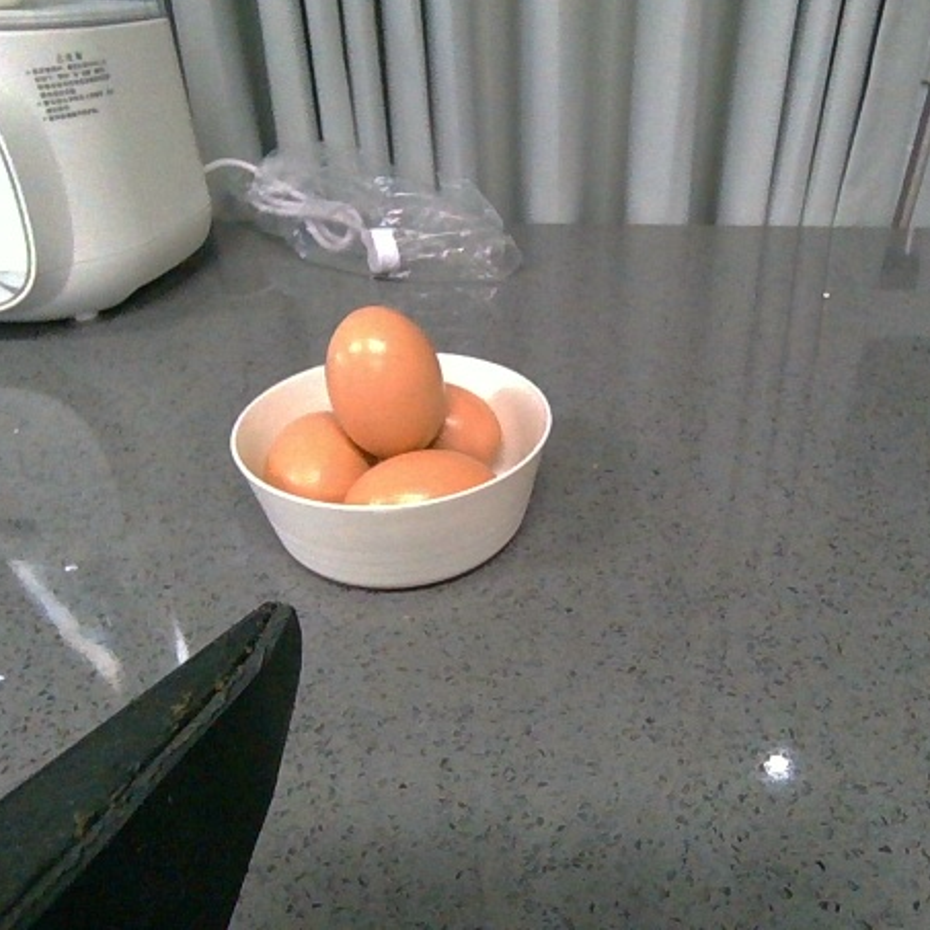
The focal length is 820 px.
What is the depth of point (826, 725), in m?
0.245
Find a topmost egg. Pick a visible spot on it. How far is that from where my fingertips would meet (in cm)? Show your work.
Where the fingertips would meet: pixel (616, 631), depth ~ 10.0 cm
Topmost egg: pixel (382, 370), depth ~ 29.1 cm
Forward = object depth - fingertip depth = 29.1 - 10.0 = 19.1 cm
Right of the fingertips ~ -6.8 cm
Down from the fingertips ~ -5.0 cm
Distance = sqrt(forward**2 + right**2 + down**2) = sqrt(19.1**2 + (-6.8)**2 + (-5.0)**2) = 20.9 cm
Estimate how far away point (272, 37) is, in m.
0.647
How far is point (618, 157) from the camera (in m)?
0.728
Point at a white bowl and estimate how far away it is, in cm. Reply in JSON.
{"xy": [411, 545], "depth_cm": 27.6}
